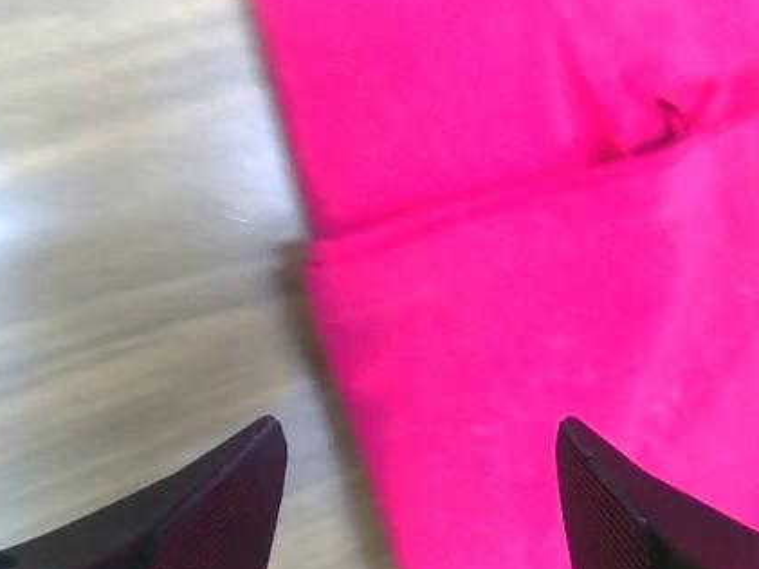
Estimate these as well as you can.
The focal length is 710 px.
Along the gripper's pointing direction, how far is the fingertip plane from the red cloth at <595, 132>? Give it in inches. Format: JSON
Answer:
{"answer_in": 4.2}
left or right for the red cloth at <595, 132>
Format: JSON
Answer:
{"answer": "right"}
